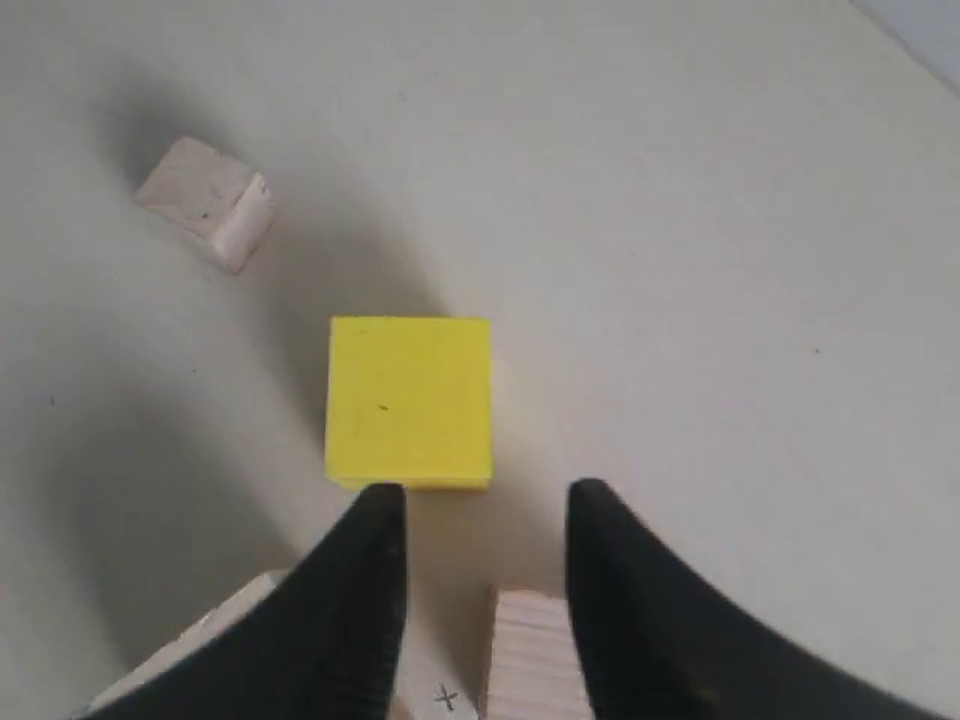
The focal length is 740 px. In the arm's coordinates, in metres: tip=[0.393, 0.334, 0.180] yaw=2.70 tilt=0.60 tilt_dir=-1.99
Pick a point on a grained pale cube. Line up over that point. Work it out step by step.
Grained pale cube: pixel (201, 188)
Going straight down, the gripper lands at: (477, 522)
Offset right in the image: about -0.123 m
Offset up in the image: about 0.140 m
Image right, in the arm's axes = (cos(yaw), sin(yaw)) = (cos(2.70), sin(2.70)) = (-0.904, 0.427)
Image up, in the arm's axes = (-sin(yaw), cos(yaw)) = (-0.427, -0.904)
Move = offset right * image right + offset up * image up = -0.123 * (-0.904, 0.427) + 0.140 * (-0.427, -0.904) = (0.051, -0.179) m
New position = tip + move = (0.393, 0.334) + (0.051, -0.179) = (0.444, 0.155) m
Length of the move = sqrt(0.051^2 + (-0.179)^2) = 0.186 m
Lined up already (within 0.02 m)? 0.186 >= 0.02, so no
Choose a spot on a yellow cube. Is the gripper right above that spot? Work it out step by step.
Yellow cube: pixel (408, 398)
Going straight down, the gripper lands at: (477, 522)
Offset right in the image: about -0.027 m
Offset up in the image: about 0.045 m
Image right, in the arm's axes = (cos(yaw), sin(yaw)) = (cos(2.70), sin(2.70)) = (-0.904, 0.427)
Image up, in the arm's axes = (-sin(yaw), cos(yaw)) = (-0.427, -0.904)
Move = offset right * image right + offset up * image up = -0.027 * (-0.904, 0.427) + 0.045 * (-0.427, -0.904) = (0.005, -0.052) m
New position = tip + move = (0.393, 0.334) + (0.005, -0.052) = (0.398, 0.282) m
Length of the move = sqrt(0.005^2 + (-0.052)^2) = 0.052 m
Lined up (within 0.02 m)? 0.052 >= 0.02, so no
